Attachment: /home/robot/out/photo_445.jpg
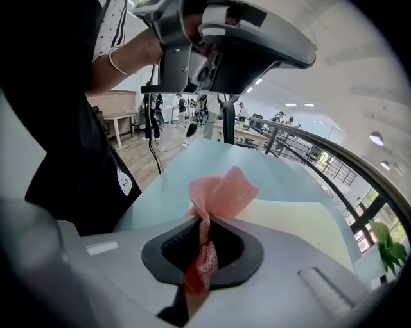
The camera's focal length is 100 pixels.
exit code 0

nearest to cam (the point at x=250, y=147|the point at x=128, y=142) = the point at x=250, y=147
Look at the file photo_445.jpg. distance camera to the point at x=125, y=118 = 256 centimeters
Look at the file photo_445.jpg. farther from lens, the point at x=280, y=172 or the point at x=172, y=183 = the point at x=280, y=172
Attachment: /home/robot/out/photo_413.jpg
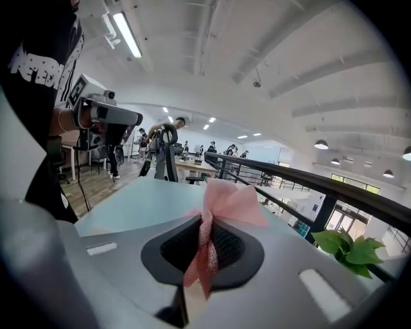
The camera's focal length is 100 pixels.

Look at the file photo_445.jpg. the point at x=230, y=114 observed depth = 53 centimeters
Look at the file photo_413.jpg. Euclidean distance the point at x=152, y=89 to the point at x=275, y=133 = 533 centimeters
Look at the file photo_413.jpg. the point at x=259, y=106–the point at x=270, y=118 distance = 76 centimeters
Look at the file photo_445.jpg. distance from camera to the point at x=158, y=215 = 17 centimeters
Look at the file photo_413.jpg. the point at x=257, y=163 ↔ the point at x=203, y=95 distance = 323 centimeters
